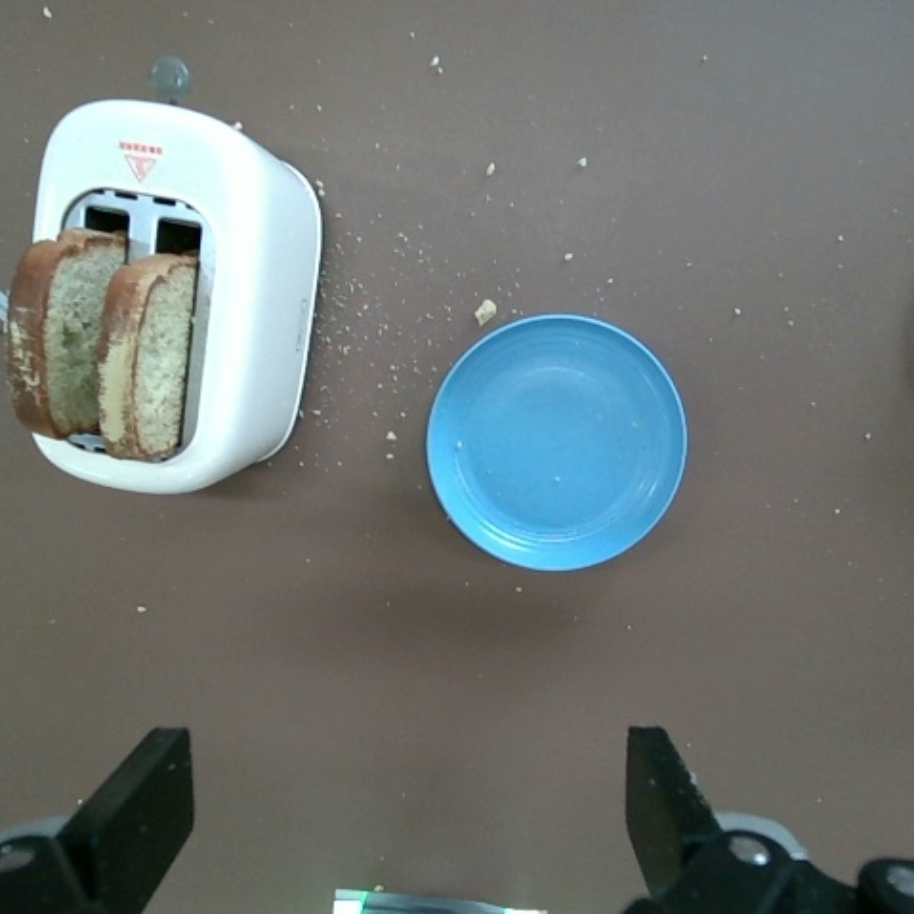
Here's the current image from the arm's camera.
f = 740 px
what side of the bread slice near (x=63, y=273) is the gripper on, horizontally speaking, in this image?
Right.
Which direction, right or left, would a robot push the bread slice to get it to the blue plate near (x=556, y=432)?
Right.
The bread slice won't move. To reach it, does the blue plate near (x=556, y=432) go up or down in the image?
Up.
